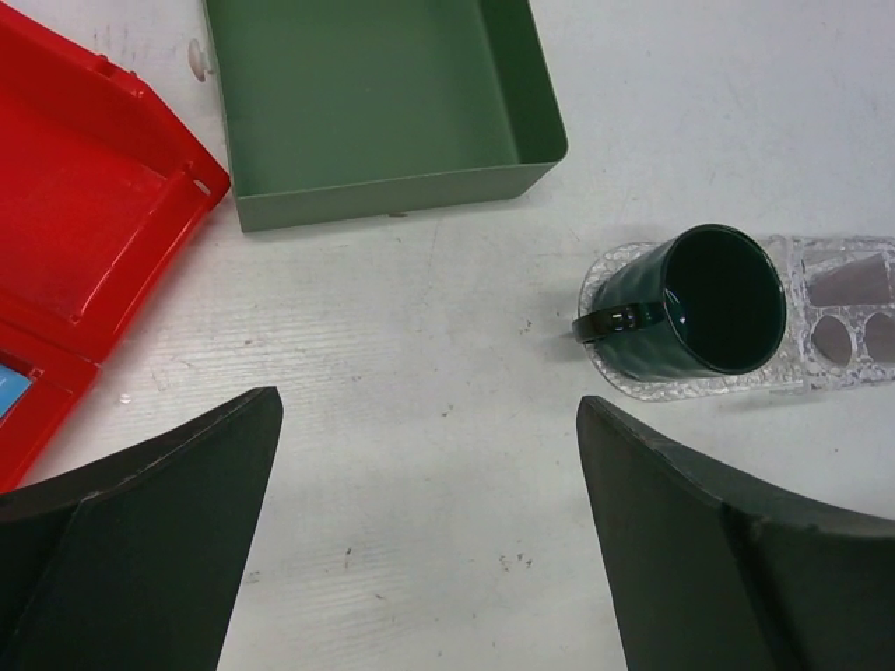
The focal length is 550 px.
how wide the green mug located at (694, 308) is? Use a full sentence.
Side to side, the width of the green mug located at (694, 308) is about 78 millimetres.
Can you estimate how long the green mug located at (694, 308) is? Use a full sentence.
The longest measurement of the green mug located at (694, 308) is around 113 millimetres.
